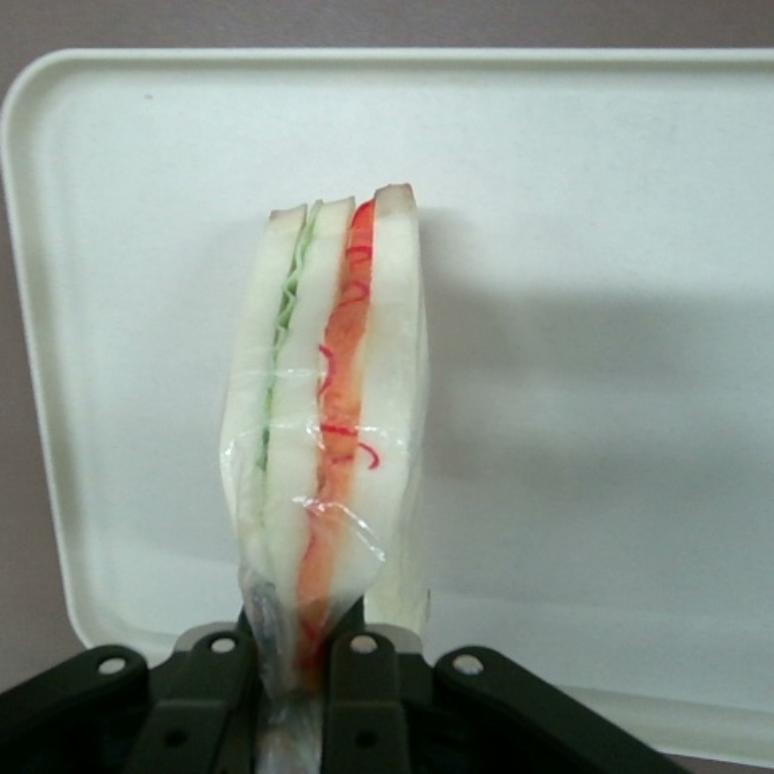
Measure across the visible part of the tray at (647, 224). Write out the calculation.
True size ~ 23.7 cm
Edge pixels: (435, 50), (435, 652)
Size in pixels = 652 - 50 = 602 px
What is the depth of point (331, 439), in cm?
14.0
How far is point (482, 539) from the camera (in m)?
0.256
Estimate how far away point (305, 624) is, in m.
0.127
